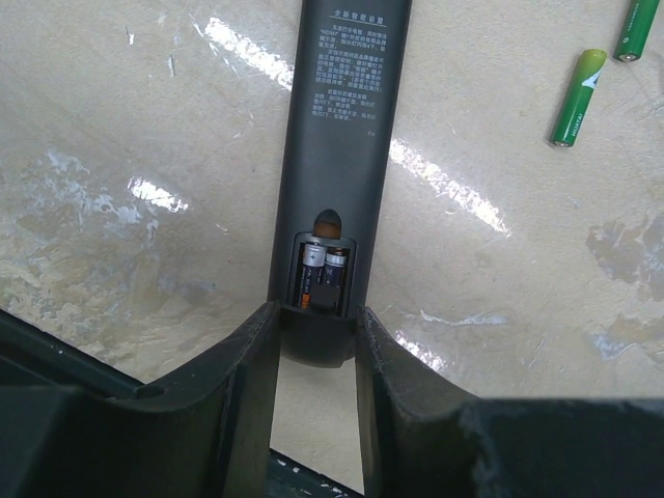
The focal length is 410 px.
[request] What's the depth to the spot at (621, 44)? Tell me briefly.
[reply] Relative to the camera, the spot at (621, 44) sits at a depth of 185mm.
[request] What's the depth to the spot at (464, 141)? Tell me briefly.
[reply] Relative to the camera, the spot at (464, 141) sits at a depth of 193mm.
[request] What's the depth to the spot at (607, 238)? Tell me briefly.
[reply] Relative to the camera, the spot at (607, 238) sits at a depth of 205mm.
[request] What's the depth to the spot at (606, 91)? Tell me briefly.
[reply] Relative to the camera, the spot at (606, 91) sits at a depth of 193mm.
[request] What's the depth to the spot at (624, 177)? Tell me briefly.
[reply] Relative to the camera, the spot at (624, 177) sits at a depth of 200mm.
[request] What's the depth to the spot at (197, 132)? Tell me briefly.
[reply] Relative to the camera, the spot at (197, 132) sits at a depth of 186mm.
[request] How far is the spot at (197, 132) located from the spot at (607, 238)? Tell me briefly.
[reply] The segment joining the spot at (197, 132) and the spot at (607, 238) has a length of 209mm.
